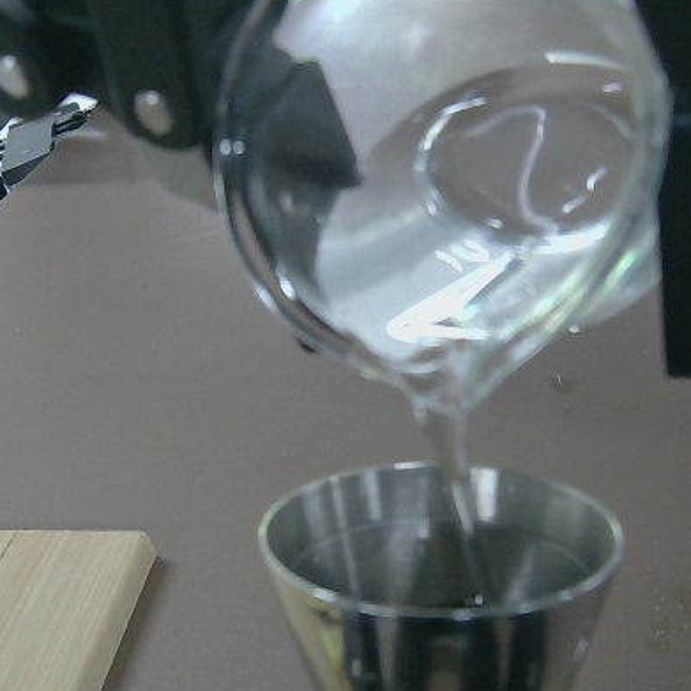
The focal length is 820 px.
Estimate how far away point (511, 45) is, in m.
0.104
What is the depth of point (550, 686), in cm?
9.7
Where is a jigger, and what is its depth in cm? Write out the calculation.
Pixel: (440, 688)
Endpoints: (288, 622), (594, 622)
Apparent size = 594 - 288 = 306 px
Actual size ~ 3.6 cm
Distance from the camera = focal length * actual size / apparent size = 820 * 3.6 / 306 = 9.6 cm
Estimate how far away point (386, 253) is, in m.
0.114
